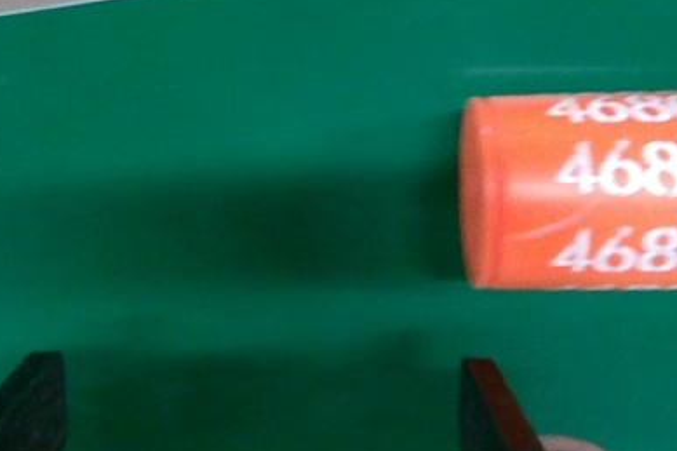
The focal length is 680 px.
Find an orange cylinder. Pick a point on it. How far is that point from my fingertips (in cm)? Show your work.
Where the fingertips would meet: at (268, 375), depth ≈ 16.4 cm
Orange cylinder: at (623, 188), depth ≈ 14.0 cm
Ahead = object depth - fingertip depth = 14.0 - 16.4 = -2.4 cm
Right of the fingertips ≈ 7.6 cm
Down from the fingertips ≈ -4.7 cm
Total distance = √(ahead² + right² + down²) = √((-2.4)² + 7.6² + (-4.7)²) = 9.3 cm
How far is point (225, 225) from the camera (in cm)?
18.9
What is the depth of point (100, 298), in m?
0.20
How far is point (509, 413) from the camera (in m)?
0.12
